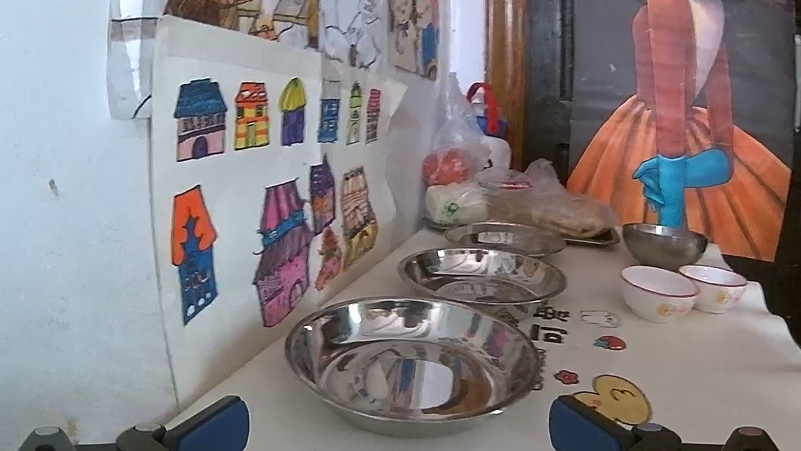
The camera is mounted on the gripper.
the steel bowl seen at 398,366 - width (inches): 6
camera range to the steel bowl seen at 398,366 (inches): 12
